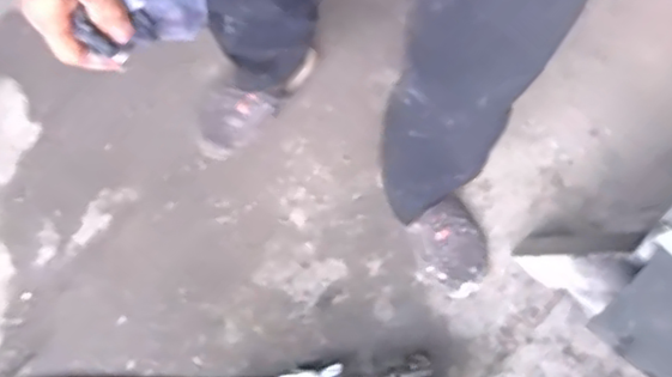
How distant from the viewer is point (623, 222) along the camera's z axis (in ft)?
3.923

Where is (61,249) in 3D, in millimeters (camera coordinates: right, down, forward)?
(-462, 103, 1261)

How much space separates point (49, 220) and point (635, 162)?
101.8 cm

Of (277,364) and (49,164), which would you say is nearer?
(277,364)

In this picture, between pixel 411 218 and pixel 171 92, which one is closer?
pixel 411 218

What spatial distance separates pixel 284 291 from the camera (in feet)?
3.973

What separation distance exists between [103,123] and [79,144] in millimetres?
57

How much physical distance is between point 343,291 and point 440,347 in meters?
0.180

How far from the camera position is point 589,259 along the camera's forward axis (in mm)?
974

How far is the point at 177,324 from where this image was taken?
1.194m

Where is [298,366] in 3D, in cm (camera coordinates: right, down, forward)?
(-5.7, 27.8, 115.3)

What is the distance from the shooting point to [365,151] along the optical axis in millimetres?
1303

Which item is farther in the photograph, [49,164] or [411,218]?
[49,164]

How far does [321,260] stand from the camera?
1230mm

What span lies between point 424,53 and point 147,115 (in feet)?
2.449

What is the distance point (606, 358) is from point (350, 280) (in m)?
0.429

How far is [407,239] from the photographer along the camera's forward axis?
1.256 metres

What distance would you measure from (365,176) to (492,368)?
1.267 ft

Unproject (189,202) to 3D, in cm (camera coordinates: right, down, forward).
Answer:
(-24.9, 2.4, 126.8)

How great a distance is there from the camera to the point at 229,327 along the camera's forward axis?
1.191m

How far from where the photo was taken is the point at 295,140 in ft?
4.230
